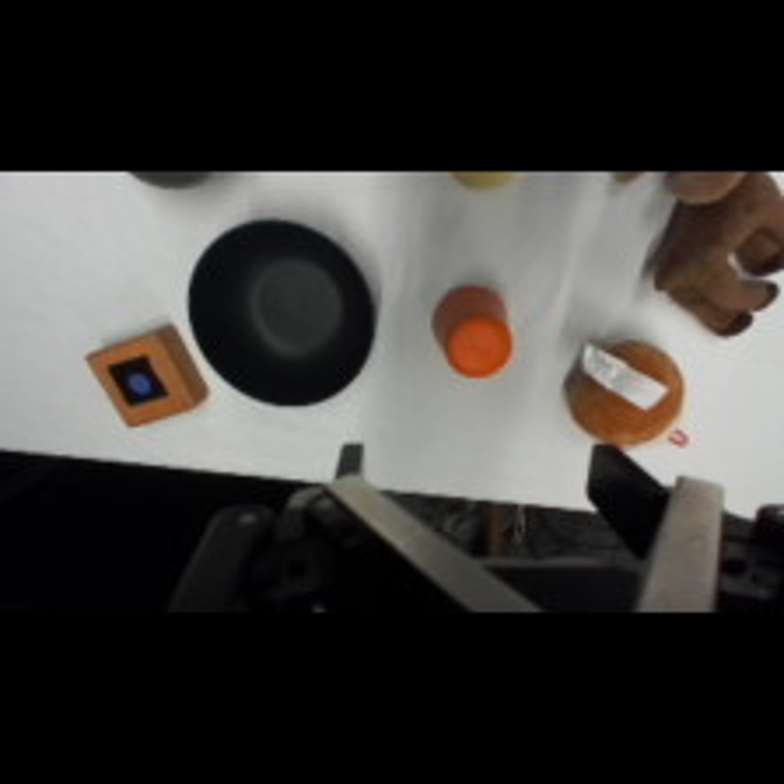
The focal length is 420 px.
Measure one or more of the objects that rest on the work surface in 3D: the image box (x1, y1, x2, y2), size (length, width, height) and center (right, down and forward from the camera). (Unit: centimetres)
- orange cup: [434, 287, 514, 378], [6.6, 6.4, 8.3], [7.4, -6.2, 40.6] cm
- black bowl: [189, 220, 374, 406], [17.0, 16.8, 5.4], [-10.3, -7.8, 42.7] cm
- orange wooden block: [88, 326, 210, 427], [9.5, 8.8, 3.8], [-26.1, -1.8, 47.1] cm

